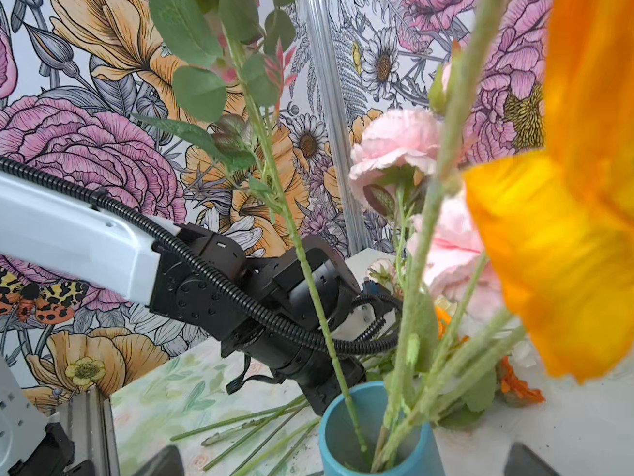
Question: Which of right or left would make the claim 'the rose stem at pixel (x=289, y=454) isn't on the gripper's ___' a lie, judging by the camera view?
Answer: Left.

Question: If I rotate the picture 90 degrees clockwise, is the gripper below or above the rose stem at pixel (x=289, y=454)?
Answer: Below.

